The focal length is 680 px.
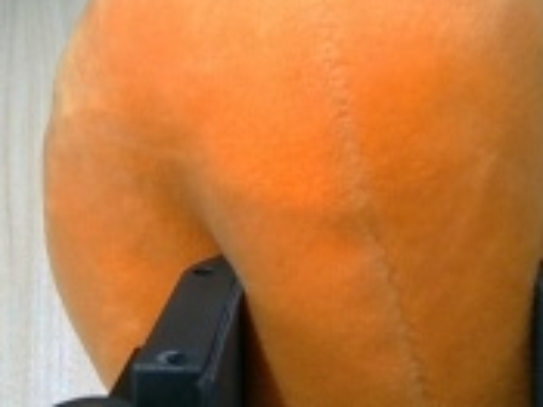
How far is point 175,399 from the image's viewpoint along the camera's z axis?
0.068 m

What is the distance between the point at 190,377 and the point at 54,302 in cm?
16.7

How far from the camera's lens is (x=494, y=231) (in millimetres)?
79

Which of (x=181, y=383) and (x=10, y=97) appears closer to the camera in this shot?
(x=181, y=383)

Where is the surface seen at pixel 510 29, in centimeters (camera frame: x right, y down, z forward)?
(2.8, -2.0, 7.9)

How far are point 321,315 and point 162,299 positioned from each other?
0.101 ft

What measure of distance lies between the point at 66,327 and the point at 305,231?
0.156 metres

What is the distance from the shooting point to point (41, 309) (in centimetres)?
22.1

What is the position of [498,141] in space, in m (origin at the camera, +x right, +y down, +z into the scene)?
(0.026, -0.007, 0.078)

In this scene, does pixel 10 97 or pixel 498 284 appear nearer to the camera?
pixel 498 284

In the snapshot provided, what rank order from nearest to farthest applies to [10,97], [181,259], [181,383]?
[181,383]
[181,259]
[10,97]

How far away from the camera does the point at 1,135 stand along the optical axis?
0.941 feet

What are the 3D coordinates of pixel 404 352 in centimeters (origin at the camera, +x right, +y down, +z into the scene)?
(1.6, 1.8, 7.9)

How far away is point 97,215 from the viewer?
102mm

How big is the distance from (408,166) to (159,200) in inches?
1.43

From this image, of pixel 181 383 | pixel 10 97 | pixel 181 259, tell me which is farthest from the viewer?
pixel 10 97

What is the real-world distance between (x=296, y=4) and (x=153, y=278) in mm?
45

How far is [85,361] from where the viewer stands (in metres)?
0.204

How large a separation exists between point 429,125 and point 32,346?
172 mm

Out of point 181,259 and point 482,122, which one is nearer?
point 482,122

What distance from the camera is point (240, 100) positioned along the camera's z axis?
0.266 feet

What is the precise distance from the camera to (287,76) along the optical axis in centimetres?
7.9

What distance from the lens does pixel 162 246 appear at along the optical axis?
99mm
